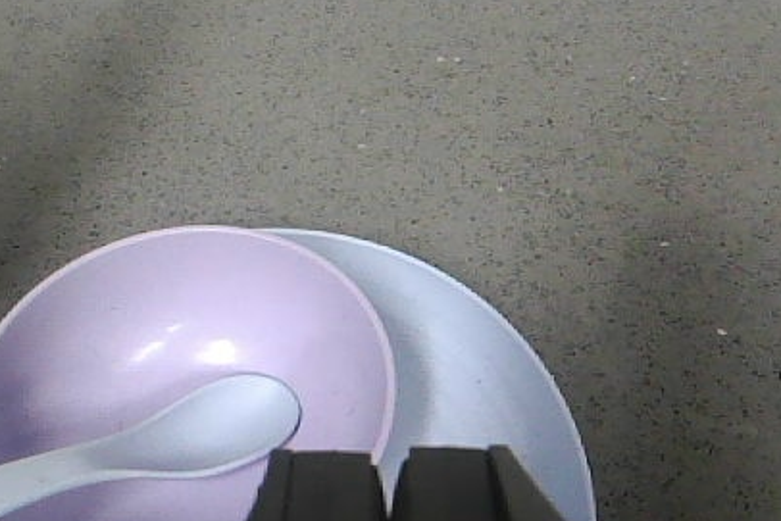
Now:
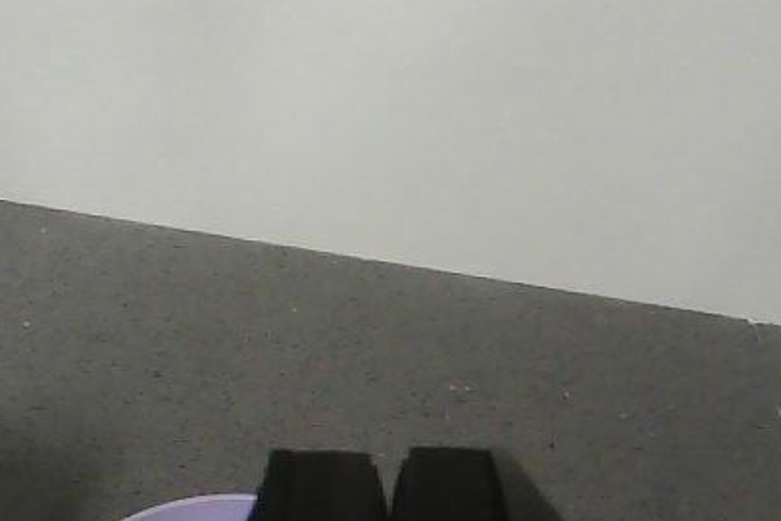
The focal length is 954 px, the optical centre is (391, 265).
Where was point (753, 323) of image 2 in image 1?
out of view
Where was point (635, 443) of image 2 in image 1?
[643, 111]
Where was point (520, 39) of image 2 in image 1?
out of view
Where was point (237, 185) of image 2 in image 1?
out of view
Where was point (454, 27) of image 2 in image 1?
out of view
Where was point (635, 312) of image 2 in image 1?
out of view
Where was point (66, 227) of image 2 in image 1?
out of view
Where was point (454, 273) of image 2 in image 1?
out of view
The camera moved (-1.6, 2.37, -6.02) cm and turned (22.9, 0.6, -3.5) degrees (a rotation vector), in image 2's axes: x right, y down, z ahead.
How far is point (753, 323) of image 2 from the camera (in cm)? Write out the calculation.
In image 1: out of view, so can't triangulate
Depth ≈ 65.5 cm
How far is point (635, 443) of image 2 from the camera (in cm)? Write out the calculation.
In image 1: (643, 111)
Lens distortion: small
Without the rotation = (643, 111) rotated by (-22.9, -0.6, 3.5) degrees = (634, 514)
Parallax in y = 514 − 443 = 71 px
Pixels from centre = 514 − 265 = 249 px
Depth = (focal length × move down − pixels from centre × move ahead) ÷ parallax = (954 × 2.37 − 249 × (-6.02)) ÷ 71 = (2260.98 − (-1498.98)) ÷ 71 = 3759.96 ÷ 71 = 53.0 cm
